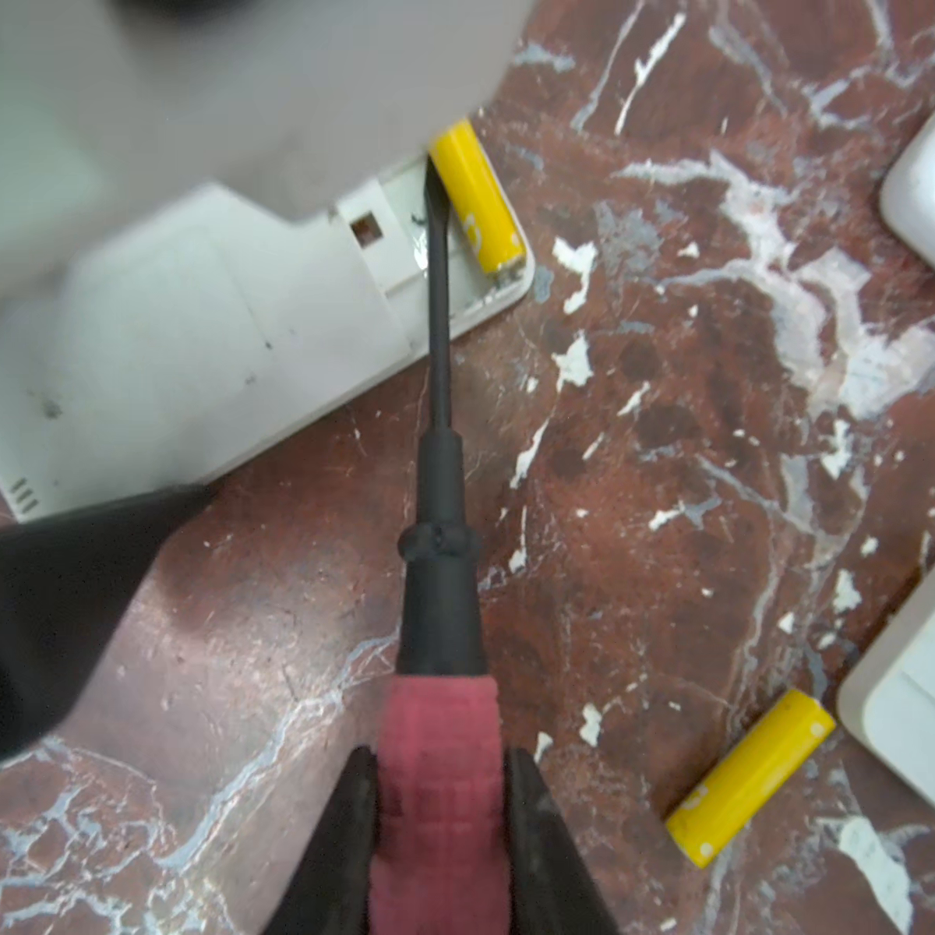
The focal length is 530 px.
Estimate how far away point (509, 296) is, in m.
0.127
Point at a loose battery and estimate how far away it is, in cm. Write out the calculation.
Position in the image: (750, 777)
Endpoints: (680, 848), (818, 703)
Size in pixels = √((818 - 680)² + (848 - 703)²) = 200 px
True size ≈ 4.3 cm
Depth = focal length · true size / size in pixels = 530 · 4.3 / 200 = 11.4 cm
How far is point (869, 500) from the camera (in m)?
0.127
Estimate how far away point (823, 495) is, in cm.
12.7
